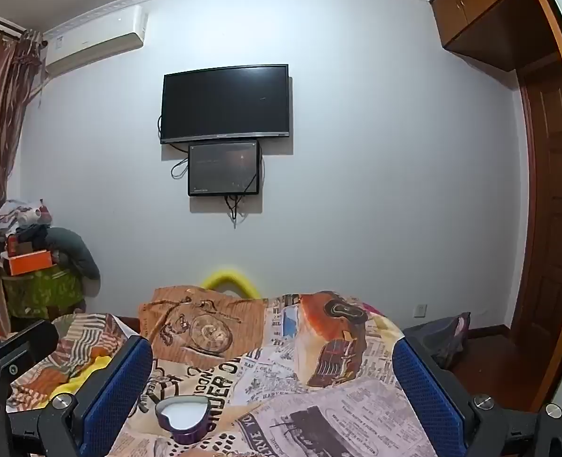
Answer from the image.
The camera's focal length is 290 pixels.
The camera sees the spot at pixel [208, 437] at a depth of 0.4 m.
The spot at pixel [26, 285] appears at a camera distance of 1.2 m.
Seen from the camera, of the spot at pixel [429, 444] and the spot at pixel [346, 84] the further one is the spot at pixel [346, 84].
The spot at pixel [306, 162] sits 1.6 m from the camera.
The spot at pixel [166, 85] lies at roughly 1.5 m from the camera.
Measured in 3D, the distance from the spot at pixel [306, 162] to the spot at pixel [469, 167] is 1.1 m.
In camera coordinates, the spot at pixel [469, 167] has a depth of 1.6 m.
